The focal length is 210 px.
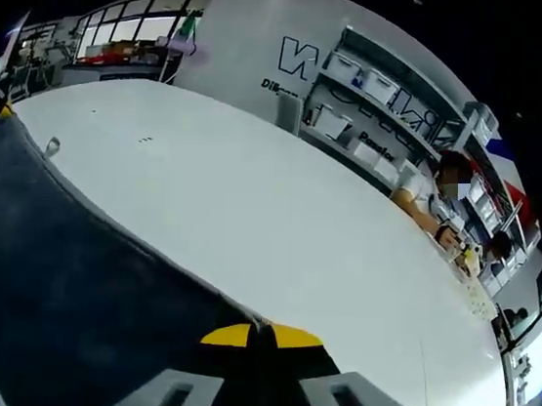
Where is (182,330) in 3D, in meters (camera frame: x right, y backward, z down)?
(-0.049, -0.090, 0.070)

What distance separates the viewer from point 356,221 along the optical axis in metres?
0.36

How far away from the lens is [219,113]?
0.56 m

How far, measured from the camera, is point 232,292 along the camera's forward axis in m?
0.14

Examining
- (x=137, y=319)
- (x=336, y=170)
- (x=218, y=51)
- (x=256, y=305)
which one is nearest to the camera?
(x=137, y=319)

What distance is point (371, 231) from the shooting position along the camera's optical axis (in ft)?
1.16

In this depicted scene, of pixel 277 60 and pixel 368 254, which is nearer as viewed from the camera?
pixel 368 254

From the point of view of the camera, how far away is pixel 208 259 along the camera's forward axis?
0.507 ft

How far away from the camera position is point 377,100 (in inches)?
55.05

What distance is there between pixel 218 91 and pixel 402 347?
2.64 m

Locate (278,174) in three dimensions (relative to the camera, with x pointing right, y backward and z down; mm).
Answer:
(14, -360, -51)

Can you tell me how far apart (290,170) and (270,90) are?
6.954 ft

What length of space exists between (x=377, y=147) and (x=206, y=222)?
2.45m

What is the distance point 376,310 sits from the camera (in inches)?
7.44

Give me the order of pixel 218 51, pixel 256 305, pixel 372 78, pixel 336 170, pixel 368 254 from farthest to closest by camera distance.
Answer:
pixel 218 51, pixel 372 78, pixel 336 170, pixel 368 254, pixel 256 305

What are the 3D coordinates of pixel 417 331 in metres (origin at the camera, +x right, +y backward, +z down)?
(0.209, -0.187, 0.169)

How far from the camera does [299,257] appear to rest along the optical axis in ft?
0.68

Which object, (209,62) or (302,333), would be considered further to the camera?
(209,62)

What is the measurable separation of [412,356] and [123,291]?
296 millimetres

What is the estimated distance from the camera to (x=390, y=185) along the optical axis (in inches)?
65.22

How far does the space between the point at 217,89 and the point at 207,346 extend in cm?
261.1

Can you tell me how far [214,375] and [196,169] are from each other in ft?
0.80

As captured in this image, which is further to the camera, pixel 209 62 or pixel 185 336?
pixel 209 62
